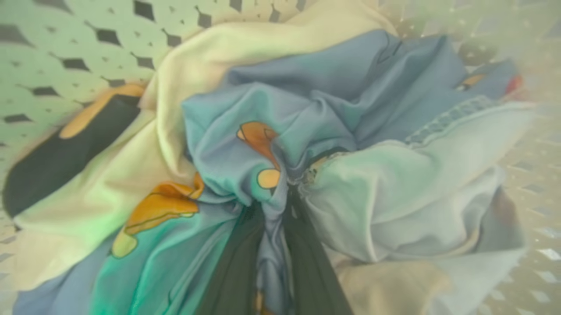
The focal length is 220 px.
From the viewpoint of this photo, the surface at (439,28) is 0.127 m away.
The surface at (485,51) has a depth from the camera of 0.122 m.
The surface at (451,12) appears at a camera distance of 0.124 m.
